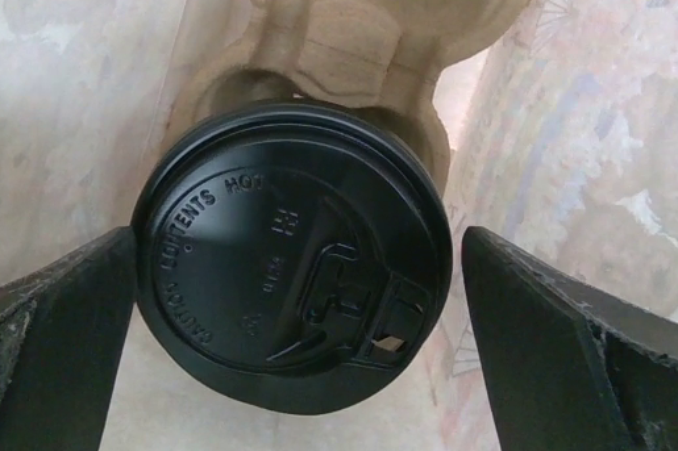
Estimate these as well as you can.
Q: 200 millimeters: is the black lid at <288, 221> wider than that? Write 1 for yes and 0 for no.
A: 0
